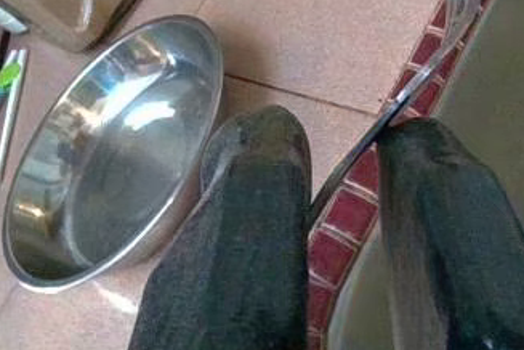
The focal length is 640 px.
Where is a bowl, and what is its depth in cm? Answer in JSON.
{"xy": [103, 190], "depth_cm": 37.6}
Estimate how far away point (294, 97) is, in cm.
31.5
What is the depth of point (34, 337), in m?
0.348
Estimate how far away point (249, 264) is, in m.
0.064
